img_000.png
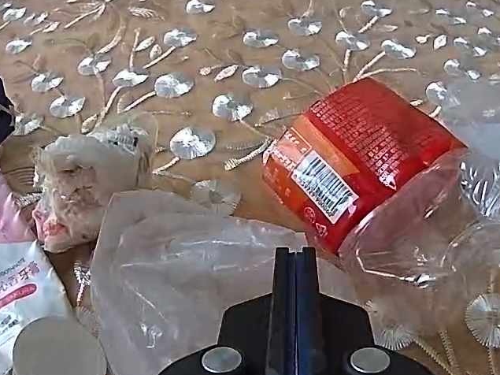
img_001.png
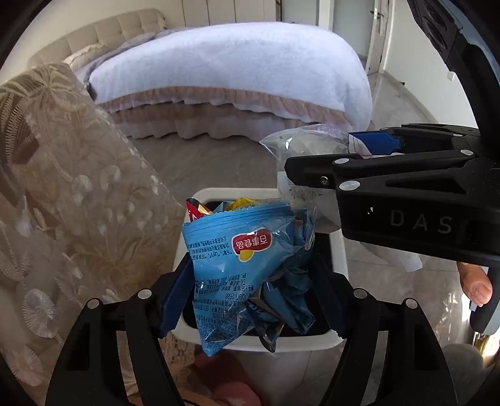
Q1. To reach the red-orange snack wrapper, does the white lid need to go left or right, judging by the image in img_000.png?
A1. Right.

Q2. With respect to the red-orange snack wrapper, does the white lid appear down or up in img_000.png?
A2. Down.

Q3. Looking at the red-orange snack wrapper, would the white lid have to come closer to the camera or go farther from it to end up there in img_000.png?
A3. Farther.

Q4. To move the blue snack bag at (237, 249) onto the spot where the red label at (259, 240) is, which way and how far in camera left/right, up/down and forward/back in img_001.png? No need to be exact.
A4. Right 11 mm / up 4 mm / back 1 mm.

